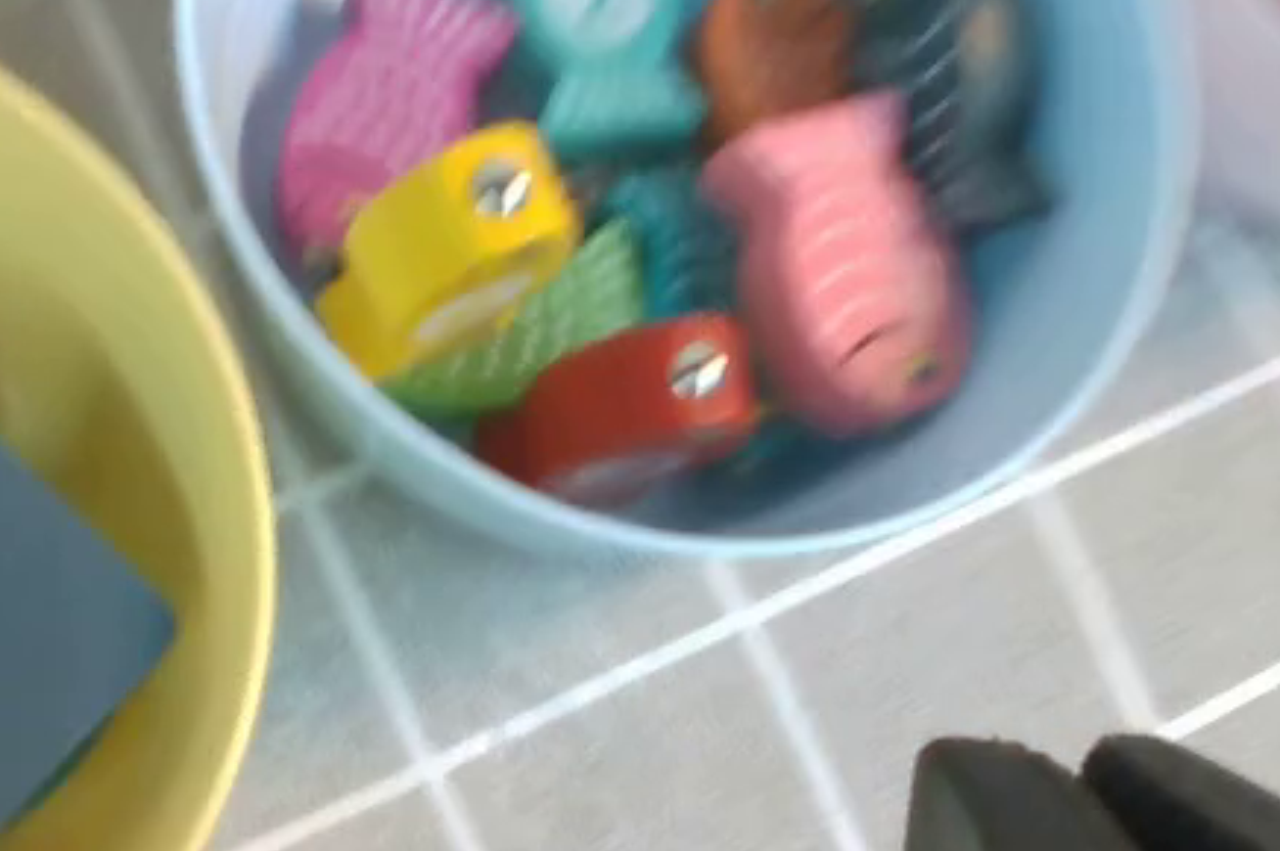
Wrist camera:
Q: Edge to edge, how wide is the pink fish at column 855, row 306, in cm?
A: about 2.6 cm
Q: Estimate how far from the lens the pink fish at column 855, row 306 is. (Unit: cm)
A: about 22.1 cm
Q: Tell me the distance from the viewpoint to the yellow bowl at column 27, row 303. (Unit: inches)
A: about 8.2 in
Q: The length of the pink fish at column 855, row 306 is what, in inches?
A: about 1.6 in
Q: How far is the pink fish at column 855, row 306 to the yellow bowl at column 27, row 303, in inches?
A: about 3.9 in
